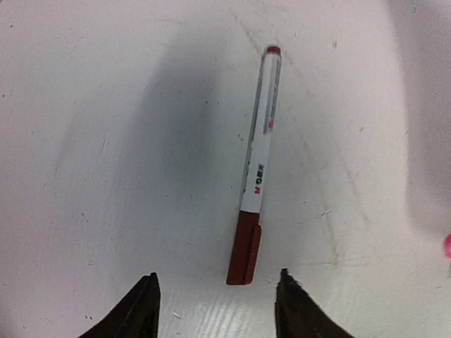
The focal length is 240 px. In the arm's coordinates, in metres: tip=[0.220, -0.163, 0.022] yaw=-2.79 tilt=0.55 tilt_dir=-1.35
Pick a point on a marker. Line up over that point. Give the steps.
Marker: at (243, 260)
Spot straight below the gripper: (216, 264)
Gap right in the image ≈ 0.015 m
Gap up in the image ≈ 0.003 m
Image right, in the arm's axes = (cos(yaw), sin(yaw)) = (cos(-2.79), sin(-2.79)) = (-0.939, -0.344)
Image up, in the arm's axes = (-sin(yaw), cos(yaw)) = (0.344, -0.939)
Move = gap right × image right + gap up × image up = 0.015 × (-0.939, -0.344) + 0.003 × (0.344, -0.939) = (-0.013, -0.008) m
Goal = tip + move = (0.220, -0.163) + (-0.013, -0.008) = (0.207, -0.171) m
Distance to move = √((-0.013)² + (-0.008)²) = 0.015 m
Lined up before moving (within 0.02 m)? 0.015 < 0.02, so yes
